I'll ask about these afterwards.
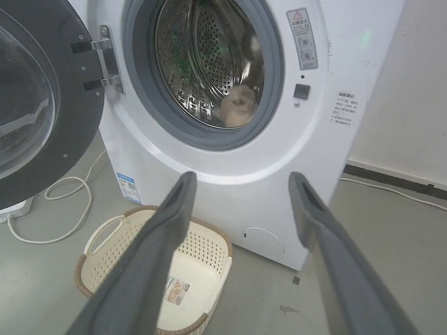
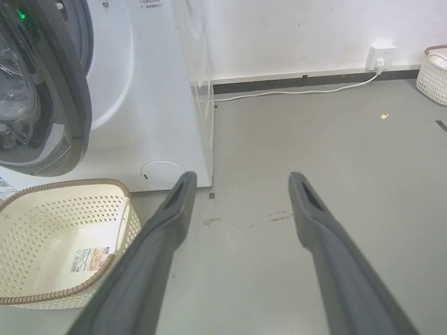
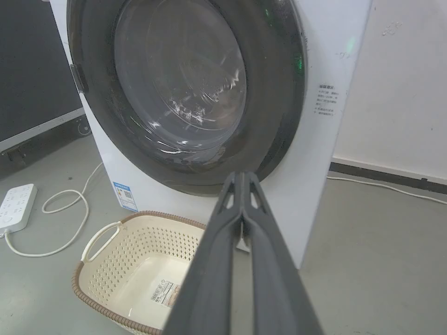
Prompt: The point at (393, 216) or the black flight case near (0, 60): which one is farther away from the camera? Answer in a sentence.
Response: I'd go with the black flight case near (0, 60).

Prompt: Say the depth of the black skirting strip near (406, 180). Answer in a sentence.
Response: Its depth is about 84.6 centimetres.

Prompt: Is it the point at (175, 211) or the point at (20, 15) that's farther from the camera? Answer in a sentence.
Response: The point at (20, 15) is deeper.

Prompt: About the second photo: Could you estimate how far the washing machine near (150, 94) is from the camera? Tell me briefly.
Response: 41.8 centimetres or so.

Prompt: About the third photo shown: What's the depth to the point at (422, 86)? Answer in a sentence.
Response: Its depth is about 68.0 centimetres.

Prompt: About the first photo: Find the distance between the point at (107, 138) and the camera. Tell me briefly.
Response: 64.0 centimetres from the camera.

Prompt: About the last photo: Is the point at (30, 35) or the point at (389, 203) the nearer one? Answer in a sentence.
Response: The point at (389, 203) is the nearer one.

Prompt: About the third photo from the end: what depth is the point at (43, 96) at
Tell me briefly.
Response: Roughly 37.4 centimetres.

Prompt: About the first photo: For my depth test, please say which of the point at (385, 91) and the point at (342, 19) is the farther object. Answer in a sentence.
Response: That's the point at (385, 91).

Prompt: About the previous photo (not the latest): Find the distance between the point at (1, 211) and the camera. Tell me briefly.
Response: Looks like 49.0 centimetres.

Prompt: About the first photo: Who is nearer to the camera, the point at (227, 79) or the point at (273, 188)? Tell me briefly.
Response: The point at (273, 188).

